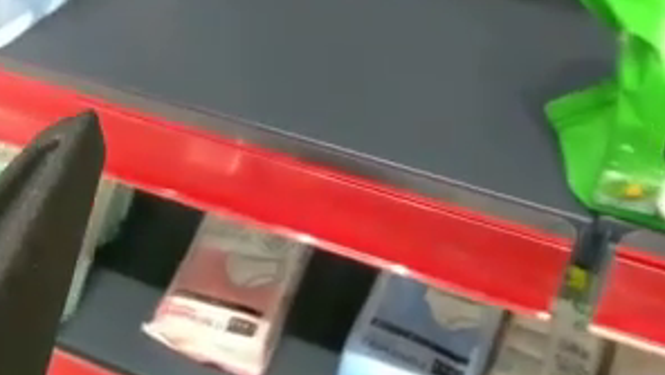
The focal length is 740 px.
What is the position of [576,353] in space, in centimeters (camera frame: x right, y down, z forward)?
(22.1, 15.1, 67.8)

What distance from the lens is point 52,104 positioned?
1.227 ft

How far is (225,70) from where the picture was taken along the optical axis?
0.373 metres

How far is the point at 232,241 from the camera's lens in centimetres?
76.9

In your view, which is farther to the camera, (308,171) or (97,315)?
(97,315)

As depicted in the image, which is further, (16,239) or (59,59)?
(59,59)

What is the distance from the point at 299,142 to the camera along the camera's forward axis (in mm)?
341

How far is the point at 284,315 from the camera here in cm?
75.8

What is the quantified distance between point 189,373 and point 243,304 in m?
0.084

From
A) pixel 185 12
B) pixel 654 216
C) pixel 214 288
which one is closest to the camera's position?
pixel 654 216

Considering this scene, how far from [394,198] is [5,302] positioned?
25.0 cm

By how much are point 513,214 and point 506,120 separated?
5.1cm

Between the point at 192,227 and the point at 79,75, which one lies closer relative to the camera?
the point at 79,75

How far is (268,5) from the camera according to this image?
0.402 meters

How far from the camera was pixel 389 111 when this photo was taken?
0.353m

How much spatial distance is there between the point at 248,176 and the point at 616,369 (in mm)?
456

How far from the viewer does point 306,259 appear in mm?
775

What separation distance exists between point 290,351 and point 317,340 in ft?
0.095

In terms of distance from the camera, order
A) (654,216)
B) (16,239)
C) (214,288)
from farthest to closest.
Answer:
1. (214,288)
2. (654,216)
3. (16,239)

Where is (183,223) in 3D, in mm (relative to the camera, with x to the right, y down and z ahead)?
(-166, 40, 822)

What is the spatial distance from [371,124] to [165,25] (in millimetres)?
133

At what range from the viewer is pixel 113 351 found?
2.416 ft

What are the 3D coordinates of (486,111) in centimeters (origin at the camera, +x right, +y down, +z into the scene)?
(7.3, -3.6, 35.0)
